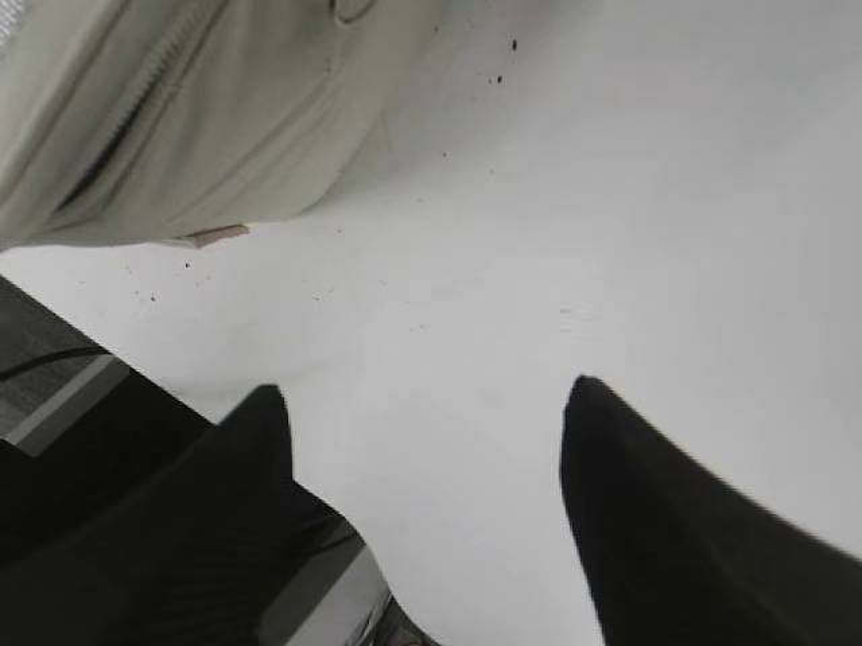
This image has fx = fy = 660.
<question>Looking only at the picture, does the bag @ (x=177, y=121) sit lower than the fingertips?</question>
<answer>no</answer>
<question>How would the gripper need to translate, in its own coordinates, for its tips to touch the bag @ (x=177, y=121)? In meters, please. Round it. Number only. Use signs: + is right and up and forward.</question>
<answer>(-0.05, +0.05, +0.05)</answer>
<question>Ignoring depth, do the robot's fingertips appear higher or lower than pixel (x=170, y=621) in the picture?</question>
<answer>higher</answer>
